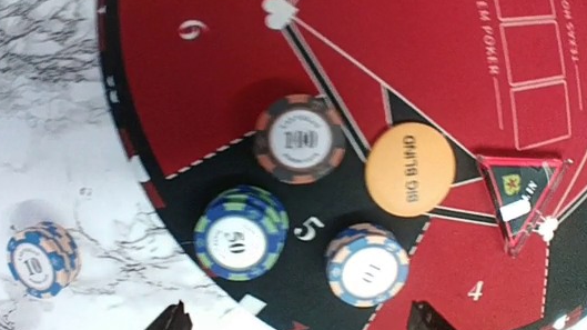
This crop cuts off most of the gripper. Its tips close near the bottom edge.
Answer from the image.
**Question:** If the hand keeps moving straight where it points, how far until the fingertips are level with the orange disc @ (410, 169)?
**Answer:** about 9.6 centimeters

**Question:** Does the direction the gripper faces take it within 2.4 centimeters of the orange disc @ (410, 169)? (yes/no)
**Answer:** no

